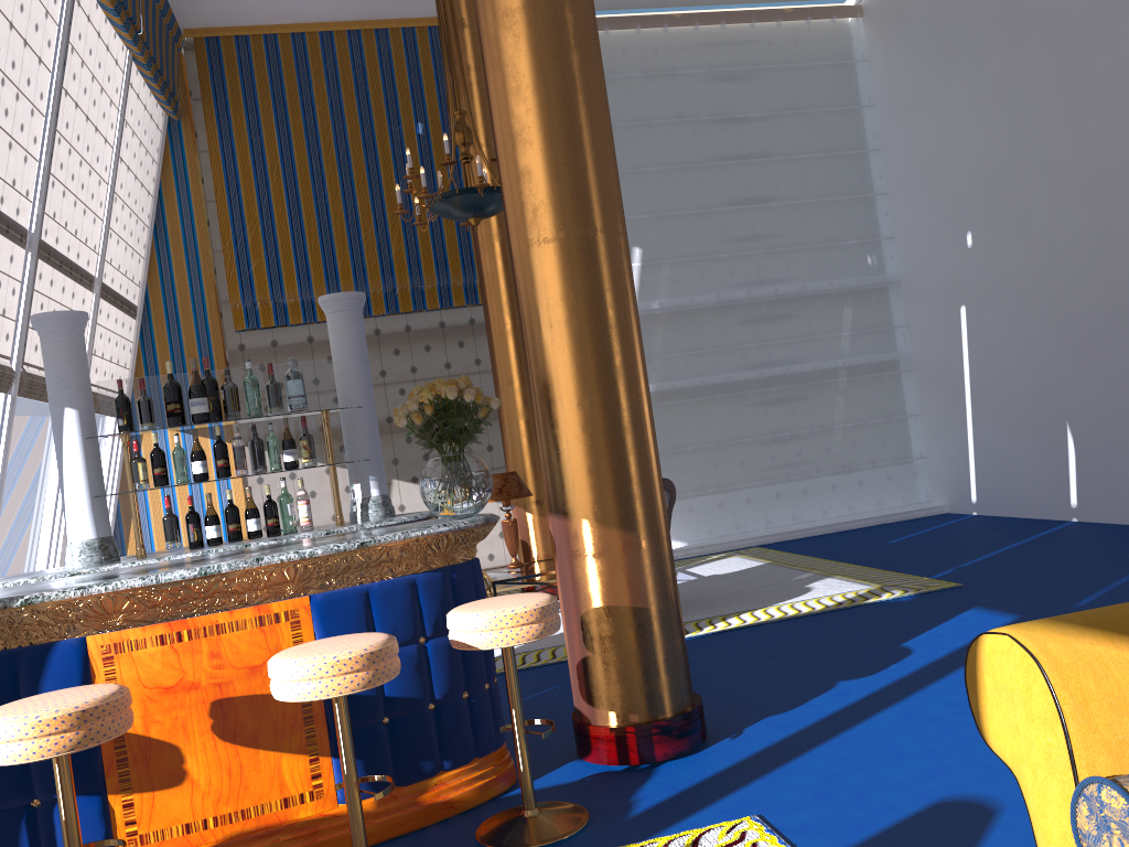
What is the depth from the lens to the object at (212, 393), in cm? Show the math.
Edges: (205, 357), (217, 421)
Physical span across the line of sight: about 30.2 cm
Span in the image = sqrt((217 - 205)^2 + (421 - 357)^2) = 65 px
Focal length: about 980 px
Distance = focal length * physical span / span in the image = 980 * 30.2 / 65 = 455.3 cm
